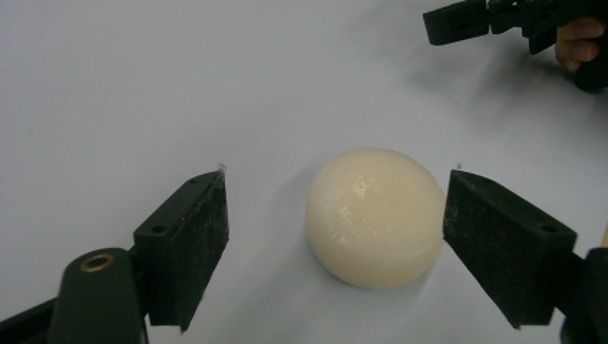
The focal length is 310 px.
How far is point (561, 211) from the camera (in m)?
0.18
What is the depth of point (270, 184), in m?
0.18
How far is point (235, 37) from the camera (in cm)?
26.0
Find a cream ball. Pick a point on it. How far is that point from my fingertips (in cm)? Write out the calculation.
Where the fingertips would meet: pixel (330, 192), depth ≈ 11.4 cm
Cream ball: pixel (373, 215), depth ≈ 13.1 cm
Ahead = object depth − fingertip depth = 13.1 − 11.4 = 1.7 cm
Right of the fingertips ≈ 2.0 cm
Down from the fingertips ≈ 1.1 cm
Total distance = √(ahead² + right² + down²) = √(1.7² + 2.0² + 1.1²) = 2.8 cm
